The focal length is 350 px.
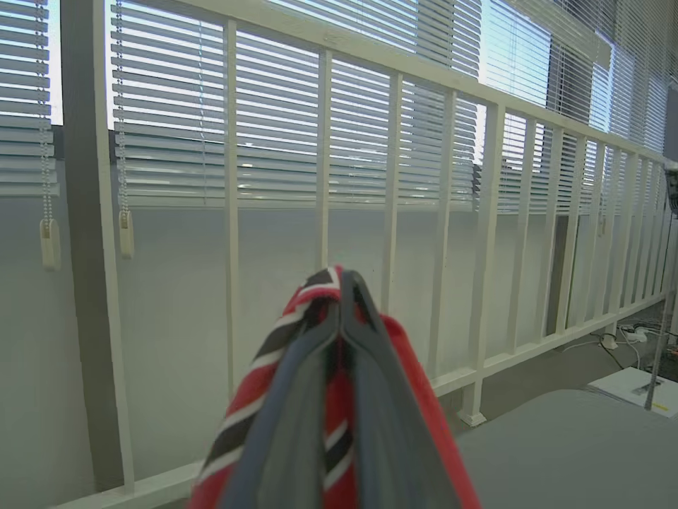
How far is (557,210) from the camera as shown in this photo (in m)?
1.295

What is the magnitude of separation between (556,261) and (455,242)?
608mm

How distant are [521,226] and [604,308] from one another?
0.883 meters

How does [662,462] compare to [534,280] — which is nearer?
[662,462]

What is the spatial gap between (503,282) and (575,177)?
1.686 ft

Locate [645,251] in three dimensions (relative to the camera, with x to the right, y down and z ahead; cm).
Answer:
(159.2, -1.6, 179.9)

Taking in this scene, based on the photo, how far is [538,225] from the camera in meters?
1.229

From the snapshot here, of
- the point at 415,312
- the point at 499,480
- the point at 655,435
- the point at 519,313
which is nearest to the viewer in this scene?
the point at 499,480

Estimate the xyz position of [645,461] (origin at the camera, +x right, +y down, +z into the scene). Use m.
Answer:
(0.456, 0.308, 0.504)

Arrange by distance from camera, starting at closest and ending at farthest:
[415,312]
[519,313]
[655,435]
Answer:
[655,435]
[415,312]
[519,313]

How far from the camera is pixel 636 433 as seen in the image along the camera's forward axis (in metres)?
0.576

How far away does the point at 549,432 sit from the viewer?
0.560m

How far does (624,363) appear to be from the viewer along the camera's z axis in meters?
1.495

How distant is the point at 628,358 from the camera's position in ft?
5.090

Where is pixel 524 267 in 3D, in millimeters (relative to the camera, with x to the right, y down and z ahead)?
(646, 46, 1225)

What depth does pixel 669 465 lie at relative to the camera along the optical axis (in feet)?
1.635

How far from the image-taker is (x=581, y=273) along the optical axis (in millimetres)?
1469

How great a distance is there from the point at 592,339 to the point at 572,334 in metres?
0.419

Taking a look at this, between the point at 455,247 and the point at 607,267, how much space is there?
3.362ft

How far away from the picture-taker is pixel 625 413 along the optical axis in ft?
2.046

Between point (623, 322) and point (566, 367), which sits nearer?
point (566, 367)

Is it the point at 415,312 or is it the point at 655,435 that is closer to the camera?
the point at 655,435

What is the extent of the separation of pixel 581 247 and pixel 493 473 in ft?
4.200
